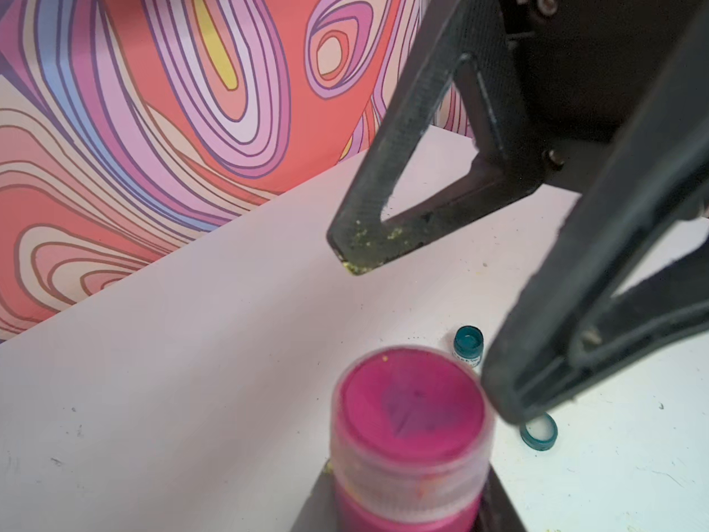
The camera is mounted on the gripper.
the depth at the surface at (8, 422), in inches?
About 17.2 inches.
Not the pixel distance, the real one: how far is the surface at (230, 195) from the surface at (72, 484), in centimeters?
About 41.3 centimeters.
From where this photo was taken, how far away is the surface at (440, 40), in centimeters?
About 10.0 centimeters.
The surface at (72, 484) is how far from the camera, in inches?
About 14.9 inches.
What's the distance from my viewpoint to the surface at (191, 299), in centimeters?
About 53.7 centimeters.
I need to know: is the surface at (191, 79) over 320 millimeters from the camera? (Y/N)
Y.
